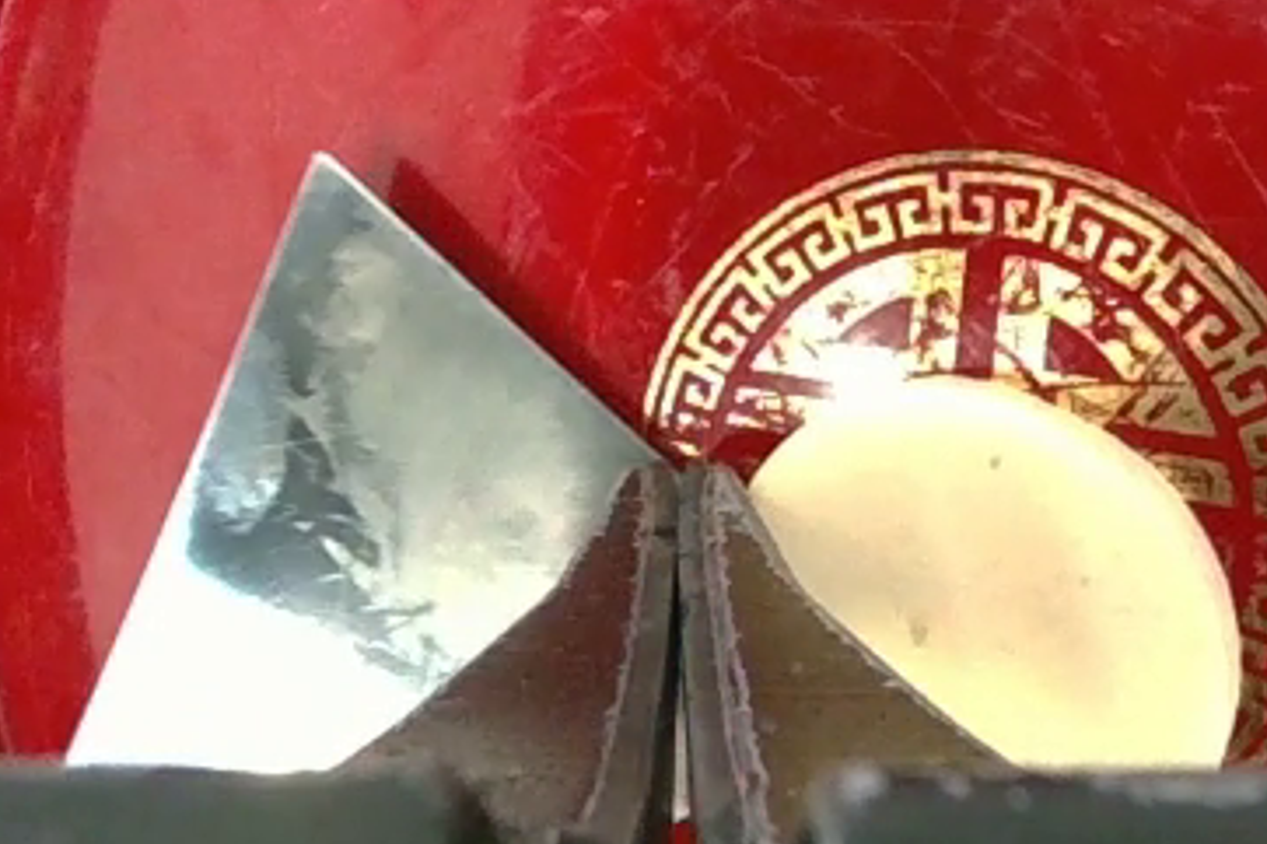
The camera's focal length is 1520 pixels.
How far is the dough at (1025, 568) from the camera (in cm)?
13.9
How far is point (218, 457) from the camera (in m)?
0.182
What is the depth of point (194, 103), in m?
0.185
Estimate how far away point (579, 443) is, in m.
0.163
